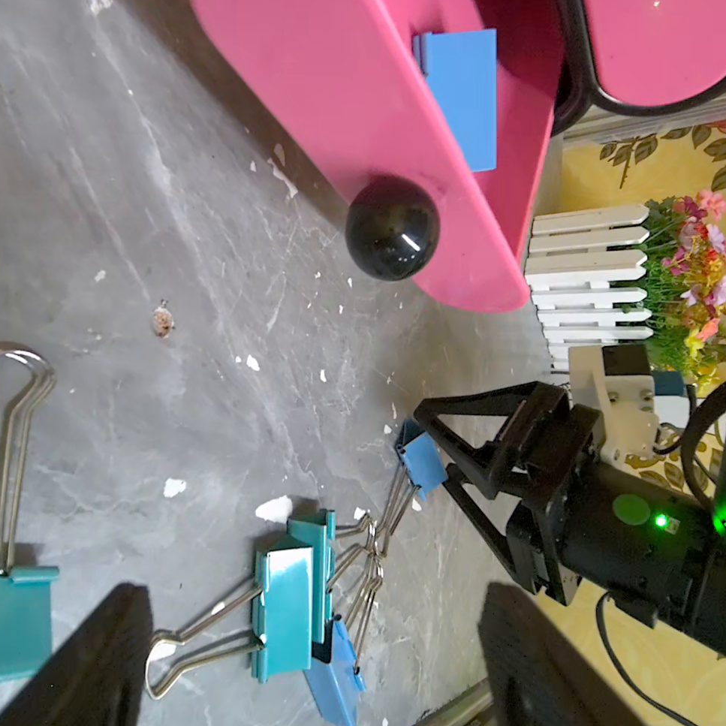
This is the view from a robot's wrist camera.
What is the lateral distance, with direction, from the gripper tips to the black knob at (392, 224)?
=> right: 2.5 cm
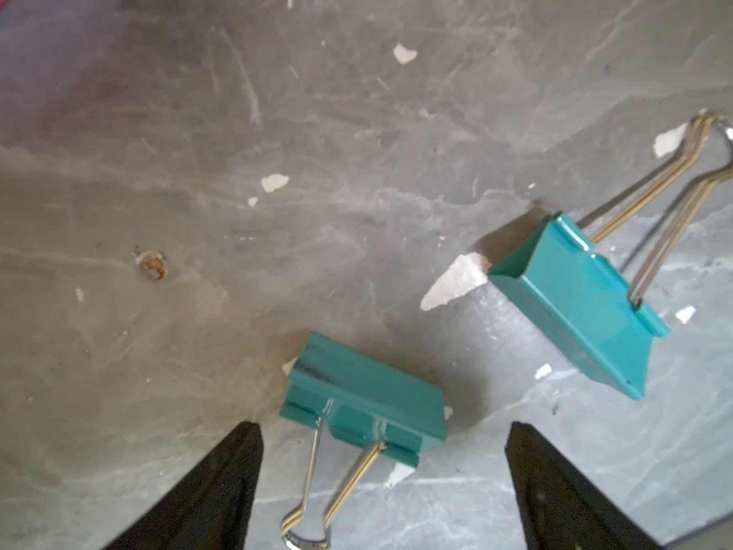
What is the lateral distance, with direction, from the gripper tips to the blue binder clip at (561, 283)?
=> right: 5.2 cm
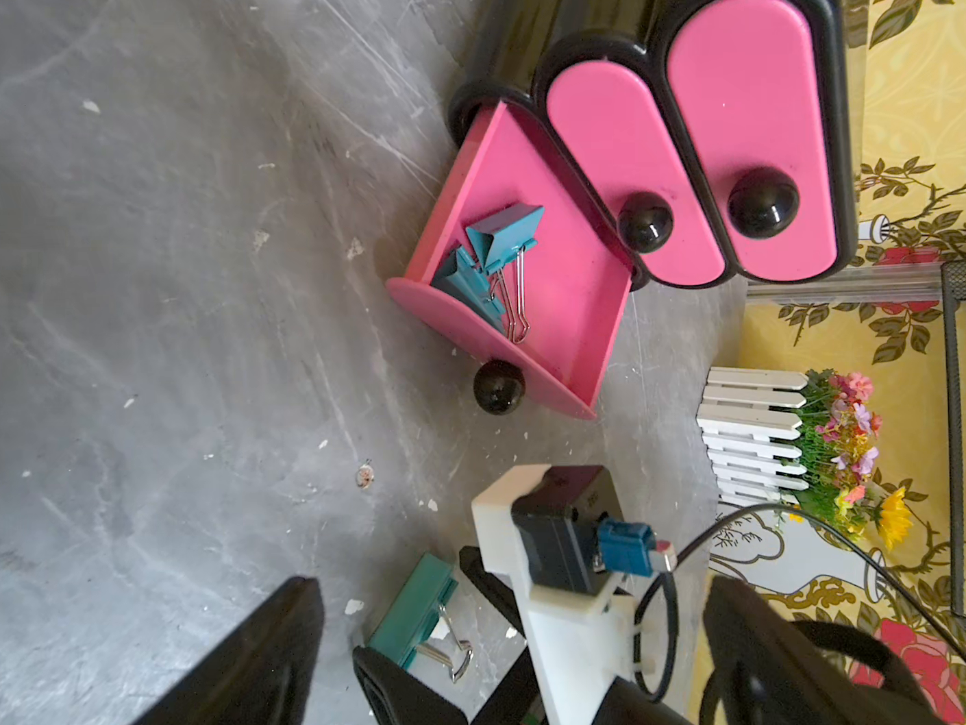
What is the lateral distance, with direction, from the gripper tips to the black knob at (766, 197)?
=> right: 12.0 cm
